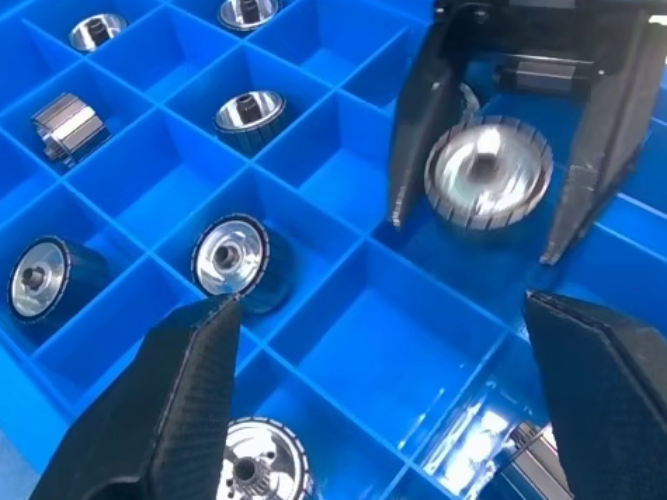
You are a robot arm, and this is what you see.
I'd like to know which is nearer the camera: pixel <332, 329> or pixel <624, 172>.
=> pixel <624, 172>
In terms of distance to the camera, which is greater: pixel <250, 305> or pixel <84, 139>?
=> pixel <84, 139>
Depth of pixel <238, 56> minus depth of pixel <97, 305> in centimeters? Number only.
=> 6.8
